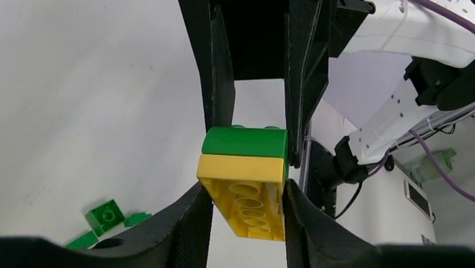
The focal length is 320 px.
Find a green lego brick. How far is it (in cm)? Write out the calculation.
Pixel: (104, 217)
Edge pixels: (98, 206), (111, 228)
Span in the image = √((111 − 98)² + (228 − 206)²) = 26 px
Real span ≈ 3.1 cm
Depth = focal length × real span ÷ span in the image = 320 × 3.1 ÷ 26 = 38.2 cm
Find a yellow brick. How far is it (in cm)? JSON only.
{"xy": [244, 184], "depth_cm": 13.1}
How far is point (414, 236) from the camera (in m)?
0.948
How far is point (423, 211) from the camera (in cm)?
106.8
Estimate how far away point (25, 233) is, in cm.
33.7
